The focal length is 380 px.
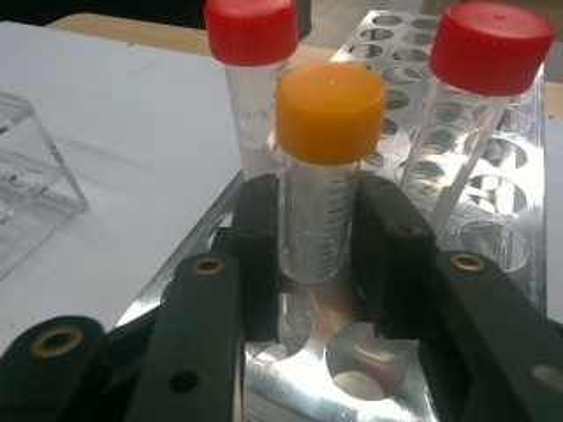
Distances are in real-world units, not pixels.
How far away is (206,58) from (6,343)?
0.296 meters

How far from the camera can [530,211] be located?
11.9 centimetres

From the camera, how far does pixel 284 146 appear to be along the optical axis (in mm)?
69

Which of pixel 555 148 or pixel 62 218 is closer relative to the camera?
pixel 62 218

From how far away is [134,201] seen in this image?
23.9 centimetres

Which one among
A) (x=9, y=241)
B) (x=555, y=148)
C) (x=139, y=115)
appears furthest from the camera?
(x=139, y=115)

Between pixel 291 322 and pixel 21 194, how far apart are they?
18.6 centimetres

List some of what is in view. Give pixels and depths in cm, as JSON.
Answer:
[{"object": "metal rack", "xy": [502, 238], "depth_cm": 11.2}, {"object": "orange-capped tube", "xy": [329, 167], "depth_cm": 7.1}]

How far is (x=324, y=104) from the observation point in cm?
6.2

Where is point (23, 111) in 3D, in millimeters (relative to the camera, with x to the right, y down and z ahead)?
(-123, -47, 183)

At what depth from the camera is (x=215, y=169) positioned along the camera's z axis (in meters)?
0.256

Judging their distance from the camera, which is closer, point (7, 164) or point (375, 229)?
point (375, 229)

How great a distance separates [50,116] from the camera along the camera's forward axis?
0.313 meters

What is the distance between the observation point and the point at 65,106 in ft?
1.062

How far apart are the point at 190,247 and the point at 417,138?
6.7 centimetres

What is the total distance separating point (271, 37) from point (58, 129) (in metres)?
0.276

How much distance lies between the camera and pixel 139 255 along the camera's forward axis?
208 millimetres

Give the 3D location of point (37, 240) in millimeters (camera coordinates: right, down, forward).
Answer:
(-137, 16, 216)
